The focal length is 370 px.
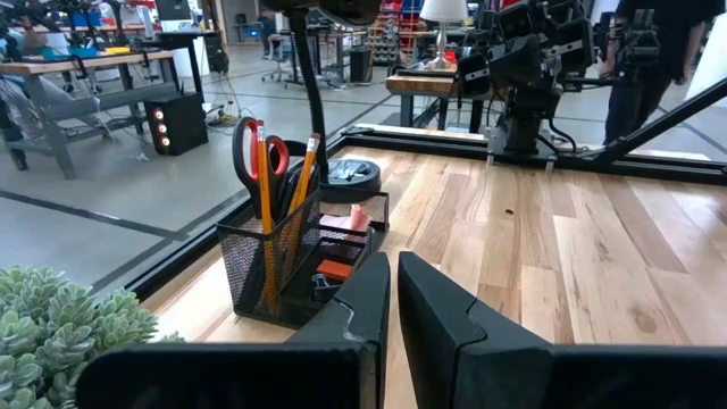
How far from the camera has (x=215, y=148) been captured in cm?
359.7

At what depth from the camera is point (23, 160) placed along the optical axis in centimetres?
311.8

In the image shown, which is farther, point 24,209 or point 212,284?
point 24,209

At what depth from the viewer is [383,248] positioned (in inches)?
18.07

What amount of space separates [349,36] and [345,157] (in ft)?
19.214

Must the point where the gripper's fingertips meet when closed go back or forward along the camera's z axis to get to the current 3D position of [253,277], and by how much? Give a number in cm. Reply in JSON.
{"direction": "forward", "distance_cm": 22.5}

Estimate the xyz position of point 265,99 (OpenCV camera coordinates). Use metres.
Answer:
(-1.417, -1.524, 5.162)

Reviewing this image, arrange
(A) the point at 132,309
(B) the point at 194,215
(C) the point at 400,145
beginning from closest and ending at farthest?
(A) the point at 132,309, (C) the point at 400,145, (B) the point at 194,215

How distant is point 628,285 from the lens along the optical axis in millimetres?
391

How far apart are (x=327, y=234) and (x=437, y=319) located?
1.163 ft

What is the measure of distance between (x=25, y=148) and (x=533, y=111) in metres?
3.871

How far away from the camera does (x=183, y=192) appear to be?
270.9cm

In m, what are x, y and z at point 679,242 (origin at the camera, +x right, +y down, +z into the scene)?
(0.401, 0.044, 0.464)

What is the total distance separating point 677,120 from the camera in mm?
600

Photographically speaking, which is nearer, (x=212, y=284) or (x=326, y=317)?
(x=326, y=317)

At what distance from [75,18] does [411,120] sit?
3.243m

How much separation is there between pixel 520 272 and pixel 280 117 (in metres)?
4.316

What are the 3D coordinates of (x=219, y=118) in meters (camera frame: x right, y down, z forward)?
(-1.710, -1.042, 4.287)

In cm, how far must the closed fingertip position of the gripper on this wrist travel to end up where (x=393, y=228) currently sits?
39.3

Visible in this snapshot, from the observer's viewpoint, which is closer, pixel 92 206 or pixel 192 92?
pixel 92 206

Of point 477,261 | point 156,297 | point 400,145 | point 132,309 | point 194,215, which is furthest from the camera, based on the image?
point 194,215

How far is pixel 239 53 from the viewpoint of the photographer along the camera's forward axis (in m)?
5.686

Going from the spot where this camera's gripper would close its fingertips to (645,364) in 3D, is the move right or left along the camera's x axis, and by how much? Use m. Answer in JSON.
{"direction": "right", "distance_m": 0.017}

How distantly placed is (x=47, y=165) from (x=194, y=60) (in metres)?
1.661

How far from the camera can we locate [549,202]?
564 millimetres

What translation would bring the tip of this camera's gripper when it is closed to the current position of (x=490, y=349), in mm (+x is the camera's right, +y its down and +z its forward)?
(9, 3, -54)

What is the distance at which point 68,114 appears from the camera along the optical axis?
9.497ft
